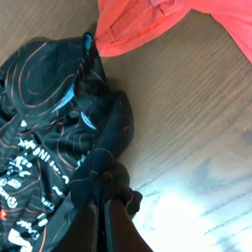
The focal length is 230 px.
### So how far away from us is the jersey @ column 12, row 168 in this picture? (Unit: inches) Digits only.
13.0

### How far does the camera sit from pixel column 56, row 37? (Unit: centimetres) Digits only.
31.8

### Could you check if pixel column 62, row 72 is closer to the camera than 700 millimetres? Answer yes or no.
Yes

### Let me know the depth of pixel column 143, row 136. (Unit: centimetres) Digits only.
30.4

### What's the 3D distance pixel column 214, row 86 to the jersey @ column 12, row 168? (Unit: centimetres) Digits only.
30.4

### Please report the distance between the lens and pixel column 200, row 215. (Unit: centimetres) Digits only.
29.7

